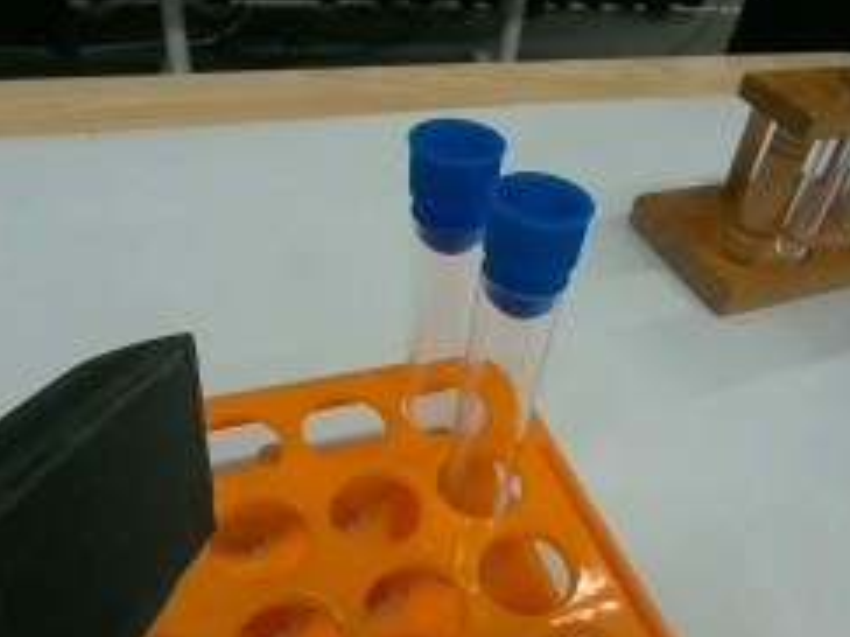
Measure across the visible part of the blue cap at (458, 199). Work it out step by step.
Physical span ≈ 2.2 cm
Edge pixels: (458, 120), (458, 250)
Span in the image = 250 - 120 = 130 px
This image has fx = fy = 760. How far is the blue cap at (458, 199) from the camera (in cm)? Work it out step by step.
Distance from the camera = focal length · physical span / span in the image = 760 · 2.2 / 130 = 12.9 cm
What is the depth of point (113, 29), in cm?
181.5
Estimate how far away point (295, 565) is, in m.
0.140
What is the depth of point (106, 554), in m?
0.067
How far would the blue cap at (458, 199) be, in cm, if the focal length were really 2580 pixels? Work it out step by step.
Distance from the camera = focal length · physical span / span in the image = 2580 · 2.2 / 130 = 43.7 cm
